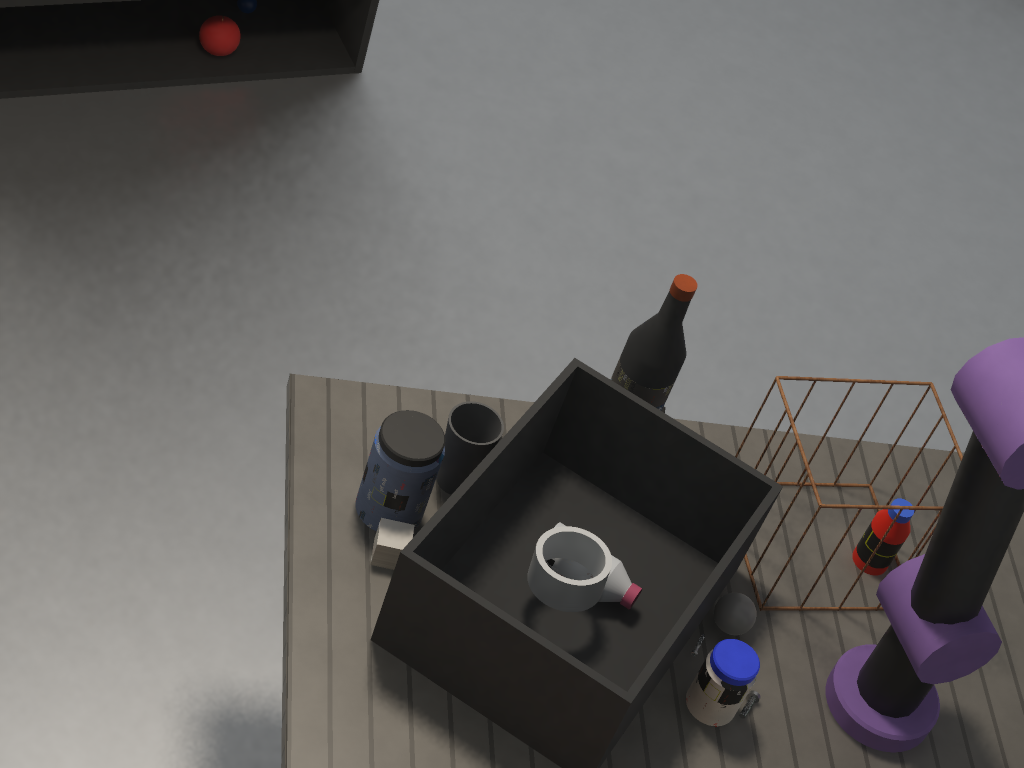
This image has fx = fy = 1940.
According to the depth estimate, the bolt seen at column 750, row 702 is 2.3 m from the camera.
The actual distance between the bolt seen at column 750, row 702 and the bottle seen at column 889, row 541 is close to 0.3 m.
